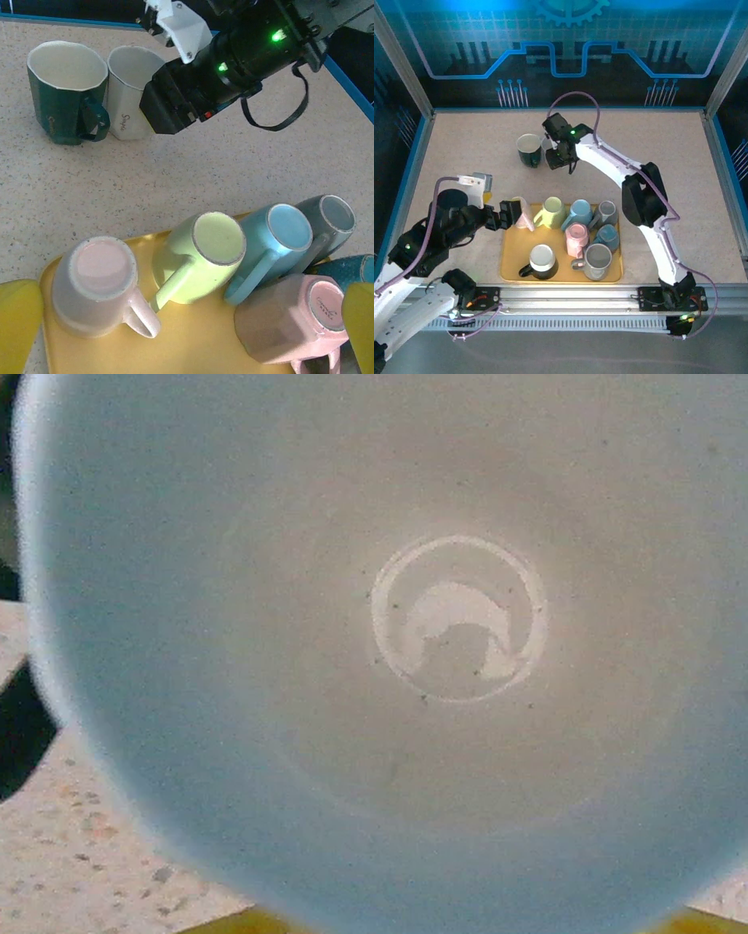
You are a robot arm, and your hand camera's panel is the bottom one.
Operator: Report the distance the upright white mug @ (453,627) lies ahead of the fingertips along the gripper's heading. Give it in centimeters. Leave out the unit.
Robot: 8.4
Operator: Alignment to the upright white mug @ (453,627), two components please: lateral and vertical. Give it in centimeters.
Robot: left by 0.2 and up by 1.7
